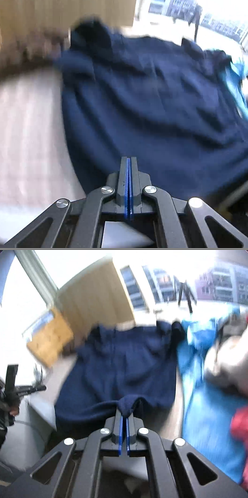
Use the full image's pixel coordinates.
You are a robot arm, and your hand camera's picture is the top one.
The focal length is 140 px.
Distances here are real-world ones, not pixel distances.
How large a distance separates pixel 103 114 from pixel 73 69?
12.7cm

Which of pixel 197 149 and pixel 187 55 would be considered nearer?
pixel 197 149

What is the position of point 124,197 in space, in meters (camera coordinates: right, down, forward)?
(0.000, 0.041, 0.073)

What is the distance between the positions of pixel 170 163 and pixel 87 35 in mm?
341

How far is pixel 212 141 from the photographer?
0.263 m

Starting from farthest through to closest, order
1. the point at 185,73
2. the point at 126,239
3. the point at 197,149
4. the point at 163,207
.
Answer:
the point at 185,73 → the point at 197,149 → the point at 126,239 → the point at 163,207

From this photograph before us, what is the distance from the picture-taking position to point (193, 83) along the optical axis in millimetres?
332

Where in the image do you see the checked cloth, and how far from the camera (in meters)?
(14,128), 0.240 meters

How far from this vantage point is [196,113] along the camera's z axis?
0.290 meters

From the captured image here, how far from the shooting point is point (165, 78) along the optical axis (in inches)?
13.00

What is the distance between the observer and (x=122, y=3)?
34.2 centimetres

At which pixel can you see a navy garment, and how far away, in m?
[155, 109], 0.280 m

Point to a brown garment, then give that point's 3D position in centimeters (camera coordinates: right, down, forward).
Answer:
(33, 53), at (-24.2, -18.6, 29.5)

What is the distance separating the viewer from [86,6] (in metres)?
0.325

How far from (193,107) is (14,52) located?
1.683ft

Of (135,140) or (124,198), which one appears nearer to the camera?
(124,198)

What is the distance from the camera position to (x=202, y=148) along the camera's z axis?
254mm

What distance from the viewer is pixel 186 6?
452mm

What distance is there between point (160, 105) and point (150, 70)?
10.9 cm

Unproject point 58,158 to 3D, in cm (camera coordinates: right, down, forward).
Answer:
(-11.4, 6.0, 22.7)
